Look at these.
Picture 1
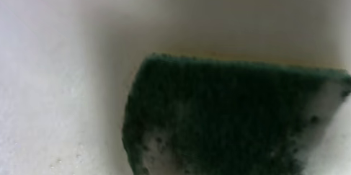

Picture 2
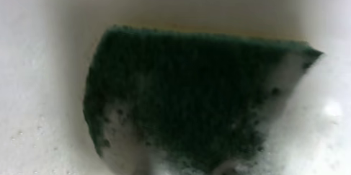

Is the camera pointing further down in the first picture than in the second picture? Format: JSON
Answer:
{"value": "no"}
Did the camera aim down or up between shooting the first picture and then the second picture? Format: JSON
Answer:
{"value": "down"}
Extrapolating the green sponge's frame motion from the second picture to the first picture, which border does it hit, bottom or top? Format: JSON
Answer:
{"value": "bottom"}
